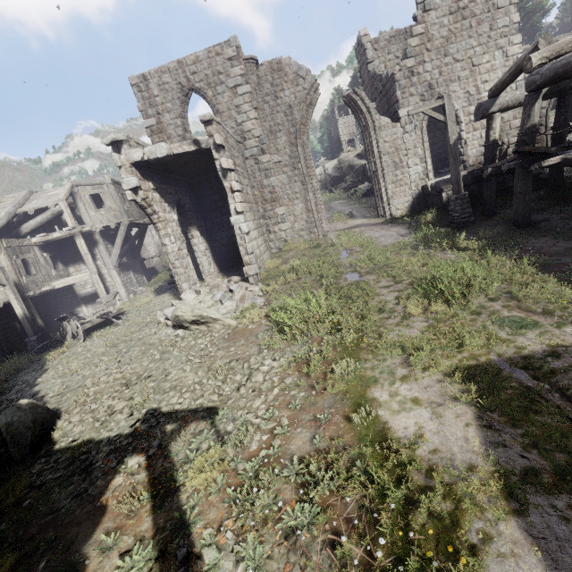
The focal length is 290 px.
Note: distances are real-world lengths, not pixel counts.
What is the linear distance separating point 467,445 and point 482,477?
0.38m

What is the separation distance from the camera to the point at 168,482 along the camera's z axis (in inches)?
163

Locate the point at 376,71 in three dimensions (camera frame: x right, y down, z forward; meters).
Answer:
(5.55, -13.15, 17.50)

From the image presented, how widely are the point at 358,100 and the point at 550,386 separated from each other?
15378 mm

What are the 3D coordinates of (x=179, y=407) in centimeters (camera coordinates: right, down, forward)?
(-213, 242, 571)

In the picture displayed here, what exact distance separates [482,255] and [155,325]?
11145 mm

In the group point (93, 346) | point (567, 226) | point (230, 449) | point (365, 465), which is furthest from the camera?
point (93, 346)

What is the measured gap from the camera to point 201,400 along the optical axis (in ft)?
18.8

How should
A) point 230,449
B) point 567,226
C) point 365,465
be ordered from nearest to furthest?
point 365,465 < point 230,449 < point 567,226

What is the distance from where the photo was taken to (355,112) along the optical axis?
1516 cm

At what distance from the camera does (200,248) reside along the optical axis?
14.8 meters

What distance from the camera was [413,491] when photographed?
3.08m

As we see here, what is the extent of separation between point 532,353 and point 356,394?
8.94 ft

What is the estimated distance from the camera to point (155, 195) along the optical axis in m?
11.6

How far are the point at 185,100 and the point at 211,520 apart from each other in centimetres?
1753

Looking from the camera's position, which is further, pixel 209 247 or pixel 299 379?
pixel 209 247

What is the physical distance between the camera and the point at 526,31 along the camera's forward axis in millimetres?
37594

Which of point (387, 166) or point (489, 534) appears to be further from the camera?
point (387, 166)

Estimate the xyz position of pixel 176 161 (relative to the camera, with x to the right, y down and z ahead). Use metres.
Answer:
(-4.47, -5.08, 11.66)

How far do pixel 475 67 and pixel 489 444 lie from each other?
59.4ft

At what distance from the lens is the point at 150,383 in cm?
682

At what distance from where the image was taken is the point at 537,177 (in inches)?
517
